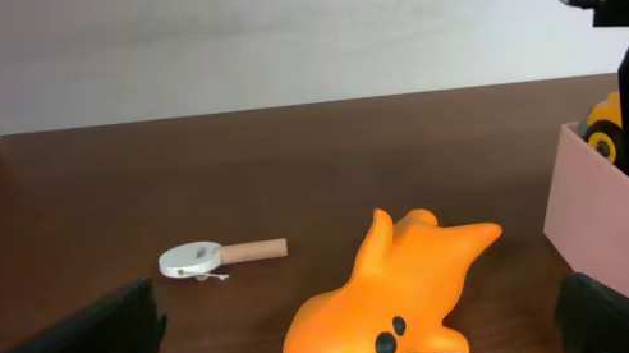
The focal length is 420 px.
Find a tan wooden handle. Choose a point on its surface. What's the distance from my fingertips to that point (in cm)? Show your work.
Where the fingertips would meet: at (359, 297), depth: about 9.5 cm
Tan wooden handle: at (264, 250), depth: about 34.1 cm
Forward = object depth - fingertip depth = 34.1 - 9.5 = 24.6 cm
Right of the fingertips: about -8.1 cm
Down from the fingertips: about 4.8 cm
Total distance = sqrt(forward^2 + right^2 + down^2) = sqrt(24.6^2 + (-8.1)^2 + 4.8^2) = 26.3 cm
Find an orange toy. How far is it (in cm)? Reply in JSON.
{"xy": [366, 324], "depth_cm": 21.4}
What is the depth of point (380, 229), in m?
0.249
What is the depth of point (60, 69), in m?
0.583
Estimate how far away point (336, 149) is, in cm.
49.9
